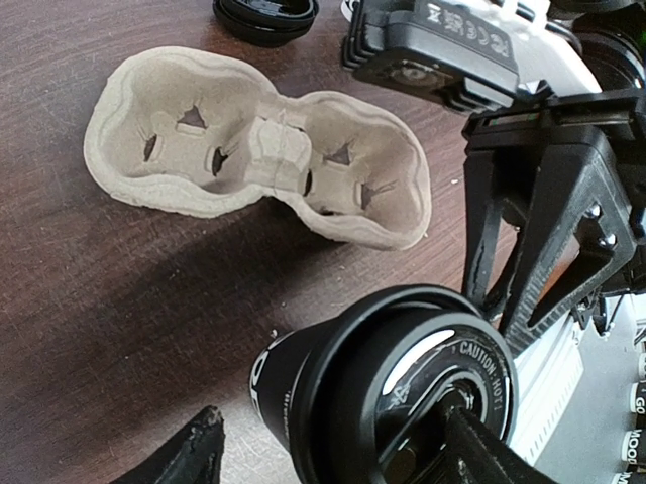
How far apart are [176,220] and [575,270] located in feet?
0.689

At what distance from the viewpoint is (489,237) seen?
0.132 metres

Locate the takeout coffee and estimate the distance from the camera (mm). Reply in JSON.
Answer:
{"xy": [404, 403], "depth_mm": 85}

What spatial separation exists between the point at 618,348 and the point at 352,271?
1.829ft

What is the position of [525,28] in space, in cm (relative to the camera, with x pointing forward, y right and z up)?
(7.9, 6.1, 7.1)

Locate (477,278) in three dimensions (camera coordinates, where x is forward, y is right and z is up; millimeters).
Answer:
(132, 60, -11)

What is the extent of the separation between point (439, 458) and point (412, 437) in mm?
15

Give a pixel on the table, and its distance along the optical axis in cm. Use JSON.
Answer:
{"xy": [101, 303], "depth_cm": 15.8}

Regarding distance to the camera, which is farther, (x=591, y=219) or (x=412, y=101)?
(x=412, y=101)

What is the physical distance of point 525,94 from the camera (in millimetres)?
107

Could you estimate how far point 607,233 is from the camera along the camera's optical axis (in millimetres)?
101

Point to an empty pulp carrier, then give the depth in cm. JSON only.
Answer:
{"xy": [252, 151], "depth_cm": 17.7}

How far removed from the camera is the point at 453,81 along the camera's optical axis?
8.8 centimetres

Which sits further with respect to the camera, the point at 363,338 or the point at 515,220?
the point at 515,220

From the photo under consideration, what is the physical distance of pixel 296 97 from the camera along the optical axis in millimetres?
251

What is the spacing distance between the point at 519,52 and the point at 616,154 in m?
0.053

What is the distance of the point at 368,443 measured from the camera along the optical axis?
0.077m

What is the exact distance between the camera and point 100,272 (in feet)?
0.530

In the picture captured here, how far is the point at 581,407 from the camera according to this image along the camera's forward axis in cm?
34.2
